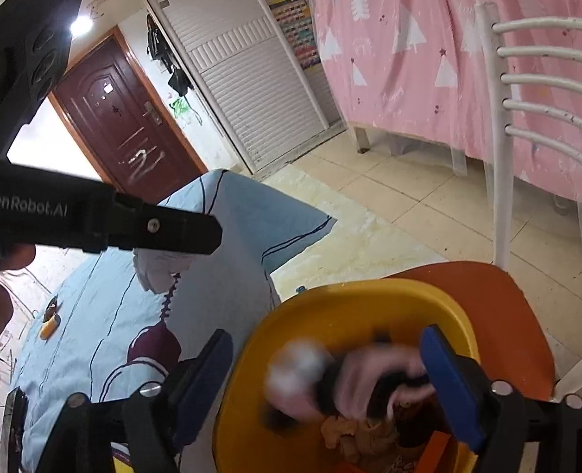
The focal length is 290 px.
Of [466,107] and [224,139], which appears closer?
[466,107]

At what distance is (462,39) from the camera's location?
2.428 ft

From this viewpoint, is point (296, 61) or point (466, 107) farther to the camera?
point (296, 61)

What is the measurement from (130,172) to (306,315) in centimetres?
276.0

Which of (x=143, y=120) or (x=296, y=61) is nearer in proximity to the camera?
(x=296, y=61)

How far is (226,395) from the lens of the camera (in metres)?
0.218

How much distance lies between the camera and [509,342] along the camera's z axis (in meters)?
0.302

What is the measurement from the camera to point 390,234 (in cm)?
119.5

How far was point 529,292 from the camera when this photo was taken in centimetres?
67.8

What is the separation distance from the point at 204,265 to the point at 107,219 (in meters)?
0.166

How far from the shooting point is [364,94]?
1416 millimetres

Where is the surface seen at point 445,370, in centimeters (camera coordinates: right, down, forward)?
(5.2, 4.6, 7.9)

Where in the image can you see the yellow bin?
(248, 410)

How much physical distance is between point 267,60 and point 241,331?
7.180ft

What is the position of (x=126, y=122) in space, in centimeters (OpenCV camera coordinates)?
(-157.1, -108.5, 220.9)

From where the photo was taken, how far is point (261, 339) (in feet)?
0.884

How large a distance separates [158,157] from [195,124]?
18.68 inches

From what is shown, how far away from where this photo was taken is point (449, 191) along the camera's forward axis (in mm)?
1209
